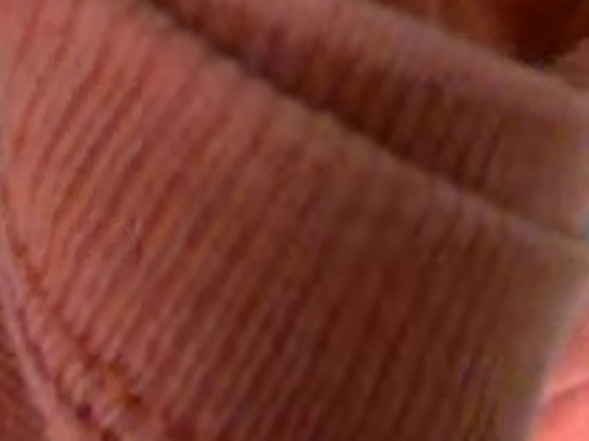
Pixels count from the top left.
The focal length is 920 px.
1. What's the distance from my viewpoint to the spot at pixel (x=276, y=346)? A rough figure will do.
67 mm
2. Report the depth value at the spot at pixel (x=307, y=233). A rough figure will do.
65 mm
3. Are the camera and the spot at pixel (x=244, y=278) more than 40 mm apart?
Yes
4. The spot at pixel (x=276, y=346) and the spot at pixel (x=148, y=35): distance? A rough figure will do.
24 mm
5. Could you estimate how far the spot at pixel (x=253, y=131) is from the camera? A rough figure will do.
64 mm
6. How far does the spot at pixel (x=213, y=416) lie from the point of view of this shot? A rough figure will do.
68 mm
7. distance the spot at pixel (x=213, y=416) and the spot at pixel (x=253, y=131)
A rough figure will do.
21 mm
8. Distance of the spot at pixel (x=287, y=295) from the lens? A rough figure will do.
66 mm
